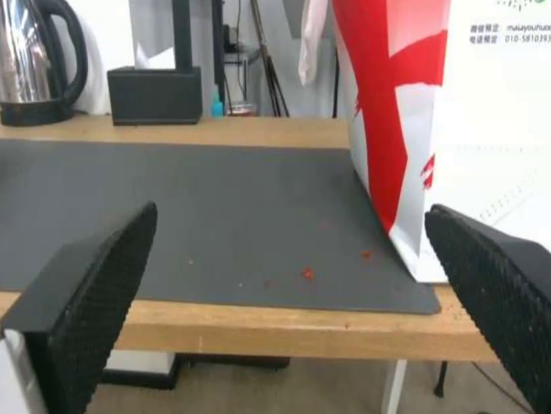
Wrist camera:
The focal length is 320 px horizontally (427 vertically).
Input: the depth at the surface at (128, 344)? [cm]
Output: Approximately 22.0 centimeters.
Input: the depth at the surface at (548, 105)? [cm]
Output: Approximately 22.6 centimeters.
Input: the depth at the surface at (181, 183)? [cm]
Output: Approximately 45.5 centimeters.
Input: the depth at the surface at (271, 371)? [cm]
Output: Approximately 131.7 centimeters.
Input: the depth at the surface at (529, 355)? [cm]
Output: Approximately 8.0 centimeters.
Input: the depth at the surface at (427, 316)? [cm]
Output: Approximately 23.3 centimeters.
